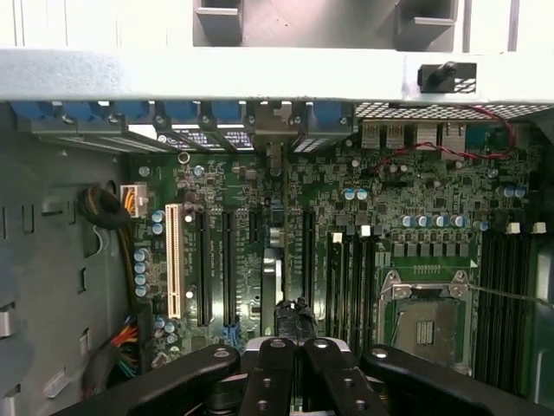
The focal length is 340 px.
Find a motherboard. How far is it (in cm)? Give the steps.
Position in the image: (358, 233)
Edges: (134, 257), (481, 253)
Span in the image = √((481 − 134)² + (257 − 253)²) = 347 px
Physical span ≈ 27.2 cm
Depth = focal length × physical span ÷ span in the image = 340 × 27.2 ÷ 347 = 26.7 cm
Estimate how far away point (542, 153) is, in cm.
26.6
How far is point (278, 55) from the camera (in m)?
0.109
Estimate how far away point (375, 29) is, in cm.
27.0
